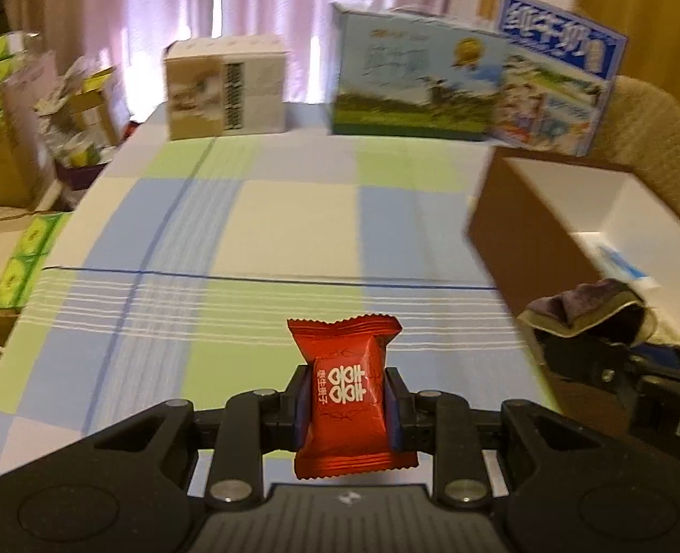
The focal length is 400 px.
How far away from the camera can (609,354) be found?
0.142 metres

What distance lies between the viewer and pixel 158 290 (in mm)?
346

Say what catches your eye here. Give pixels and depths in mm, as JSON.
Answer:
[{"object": "checked tablecloth", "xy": [285, 237], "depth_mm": 417}, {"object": "beige carton", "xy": [226, 89], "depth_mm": 513}, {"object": "red candy packet", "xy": [344, 393], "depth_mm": 134}, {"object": "scrunchie", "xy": [586, 305], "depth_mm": 147}]

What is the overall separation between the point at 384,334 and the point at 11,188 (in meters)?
1.158

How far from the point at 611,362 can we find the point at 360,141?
521mm

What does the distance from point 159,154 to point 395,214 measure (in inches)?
13.49

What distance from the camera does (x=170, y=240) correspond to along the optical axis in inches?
15.53

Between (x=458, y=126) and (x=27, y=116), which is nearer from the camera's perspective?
(x=458, y=126)

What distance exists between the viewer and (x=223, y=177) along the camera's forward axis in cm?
48.6

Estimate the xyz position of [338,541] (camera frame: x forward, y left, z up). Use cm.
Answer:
(4.9, 0.0, -3.9)

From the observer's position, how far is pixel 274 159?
529 mm

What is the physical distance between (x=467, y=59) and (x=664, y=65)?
22.08 inches

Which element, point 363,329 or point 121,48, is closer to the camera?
point 363,329

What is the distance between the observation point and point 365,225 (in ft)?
1.460

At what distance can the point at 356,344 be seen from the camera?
14.7 centimetres

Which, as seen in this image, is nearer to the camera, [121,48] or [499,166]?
[499,166]

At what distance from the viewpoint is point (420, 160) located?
0.570 m

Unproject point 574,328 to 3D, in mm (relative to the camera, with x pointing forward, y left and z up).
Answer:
(148, -99, -22)
